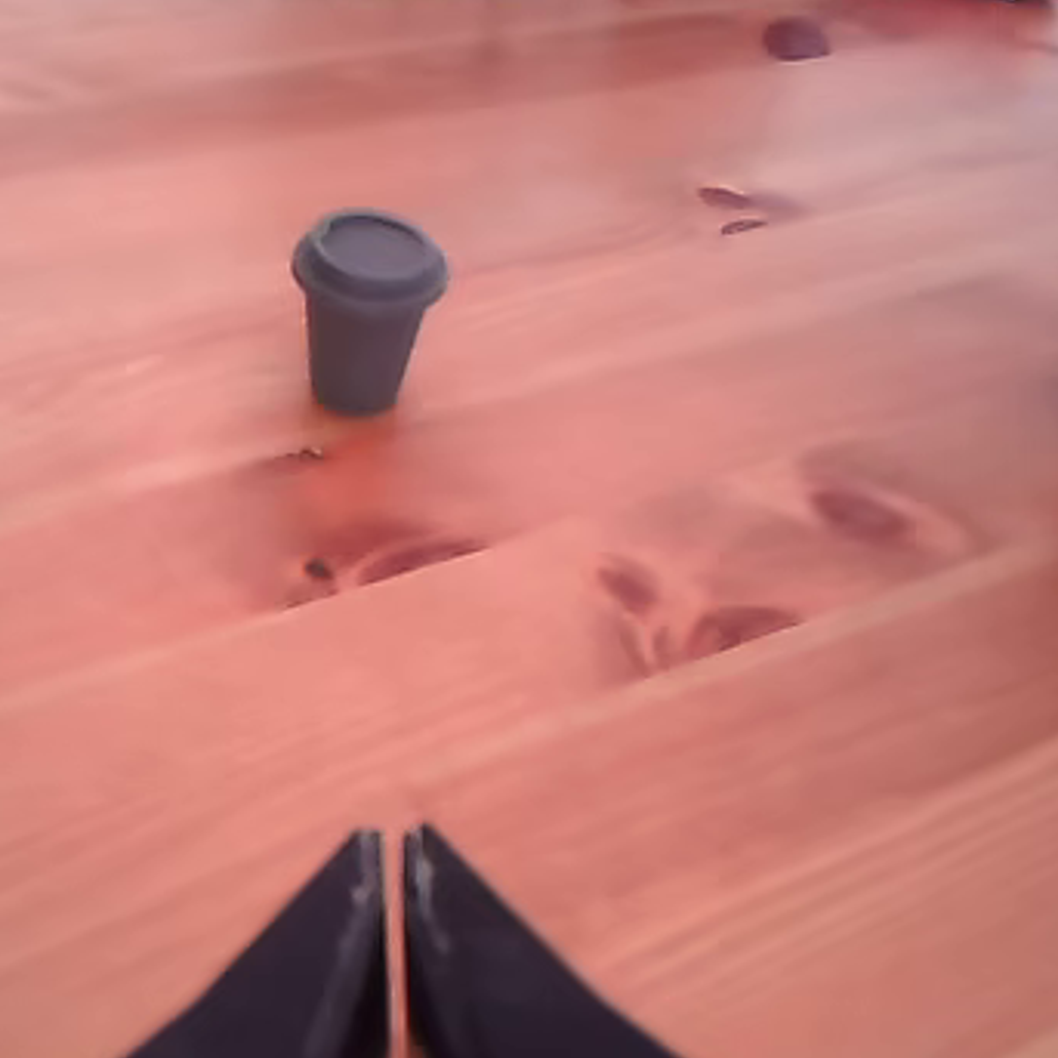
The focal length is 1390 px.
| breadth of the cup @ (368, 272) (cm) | 3 |
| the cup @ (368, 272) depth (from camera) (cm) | 31 |
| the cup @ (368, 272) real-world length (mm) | 46 |
